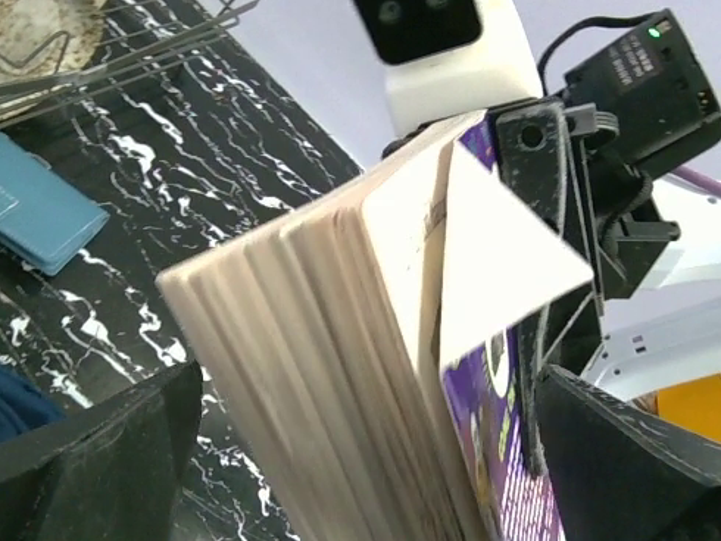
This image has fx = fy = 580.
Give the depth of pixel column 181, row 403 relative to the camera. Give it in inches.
Roughly 5.3 inches.
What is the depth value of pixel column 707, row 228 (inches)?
14.0 inches, roughly.
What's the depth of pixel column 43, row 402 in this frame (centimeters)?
Somewhere near 29.5 centimeters.
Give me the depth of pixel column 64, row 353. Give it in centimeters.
It's about 39.2 centimeters away.
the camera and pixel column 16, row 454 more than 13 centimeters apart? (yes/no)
no
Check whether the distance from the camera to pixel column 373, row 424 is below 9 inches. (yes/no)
yes
